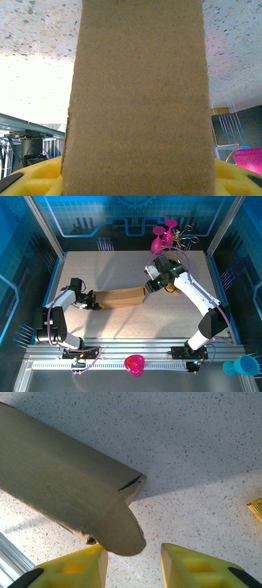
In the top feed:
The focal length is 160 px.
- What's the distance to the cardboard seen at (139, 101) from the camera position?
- Roughly 5.8 cm.
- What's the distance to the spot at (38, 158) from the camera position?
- Roughly 50.7 cm.
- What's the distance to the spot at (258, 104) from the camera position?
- Roughly 54.1 cm.
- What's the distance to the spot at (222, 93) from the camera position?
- Roughly 32.4 cm.
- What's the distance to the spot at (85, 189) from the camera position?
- Roughly 5.2 cm.
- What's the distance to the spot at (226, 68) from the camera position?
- Roughly 20.0 cm.
